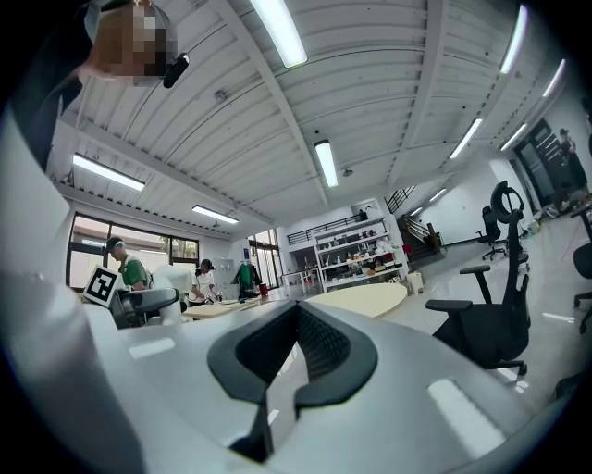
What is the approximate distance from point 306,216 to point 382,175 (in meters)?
2.38

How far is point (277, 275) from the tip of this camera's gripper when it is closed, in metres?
6.22

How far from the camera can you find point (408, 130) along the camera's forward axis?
168.6 cm

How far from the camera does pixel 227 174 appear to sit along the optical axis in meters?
2.13

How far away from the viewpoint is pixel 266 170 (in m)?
2.32

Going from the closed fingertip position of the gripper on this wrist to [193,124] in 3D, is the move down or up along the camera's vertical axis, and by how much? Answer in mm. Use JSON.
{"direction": "up", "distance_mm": 1337}

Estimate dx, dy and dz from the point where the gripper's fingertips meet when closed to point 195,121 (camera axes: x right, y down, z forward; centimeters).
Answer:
(-119.7, -135.0, 101.0)

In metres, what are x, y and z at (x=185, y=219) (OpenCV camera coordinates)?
(-3.083, -0.384, 3.127)

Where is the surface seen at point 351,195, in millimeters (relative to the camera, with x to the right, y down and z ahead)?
(1455, -1093, 3767)

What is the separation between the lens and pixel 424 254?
462.9cm

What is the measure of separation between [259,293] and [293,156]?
5.02 metres

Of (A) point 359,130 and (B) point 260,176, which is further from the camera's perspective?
(B) point 260,176

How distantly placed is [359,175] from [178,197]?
396.0cm

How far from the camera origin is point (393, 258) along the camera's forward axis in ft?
10.65

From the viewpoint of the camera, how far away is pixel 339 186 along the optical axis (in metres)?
3.35

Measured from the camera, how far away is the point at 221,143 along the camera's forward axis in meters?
1.54

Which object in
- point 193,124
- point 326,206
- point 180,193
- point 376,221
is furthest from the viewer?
point 326,206

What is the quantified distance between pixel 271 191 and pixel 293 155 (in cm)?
105.7

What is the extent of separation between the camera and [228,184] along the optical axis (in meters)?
2.39

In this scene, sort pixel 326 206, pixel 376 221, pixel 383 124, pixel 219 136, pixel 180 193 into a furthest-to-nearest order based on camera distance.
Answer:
pixel 326 206
pixel 376 221
pixel 180 193
pixel 383 124
pixel 219 136

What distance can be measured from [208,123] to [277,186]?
70.31 inches

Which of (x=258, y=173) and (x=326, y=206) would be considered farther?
(x=326, y=206)

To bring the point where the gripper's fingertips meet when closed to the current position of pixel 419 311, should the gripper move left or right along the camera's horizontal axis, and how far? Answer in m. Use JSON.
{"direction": "right", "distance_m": 1.829}

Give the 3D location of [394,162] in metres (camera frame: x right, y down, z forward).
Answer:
(2.156, -1.636, 2.618)

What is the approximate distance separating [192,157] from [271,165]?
1246 mm

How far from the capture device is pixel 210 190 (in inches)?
91.13

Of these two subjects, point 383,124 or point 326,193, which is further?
point 326,193
